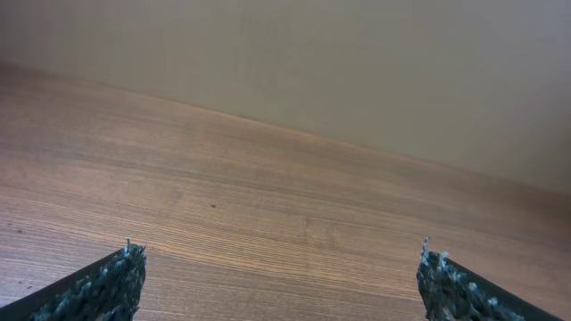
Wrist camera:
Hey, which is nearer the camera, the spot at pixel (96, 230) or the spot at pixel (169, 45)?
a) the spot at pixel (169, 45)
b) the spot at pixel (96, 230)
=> b)
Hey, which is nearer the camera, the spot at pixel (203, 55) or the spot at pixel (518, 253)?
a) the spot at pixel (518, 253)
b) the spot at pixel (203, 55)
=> a)
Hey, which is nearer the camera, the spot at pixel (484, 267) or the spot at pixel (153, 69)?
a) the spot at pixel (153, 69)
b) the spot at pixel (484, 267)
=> b)
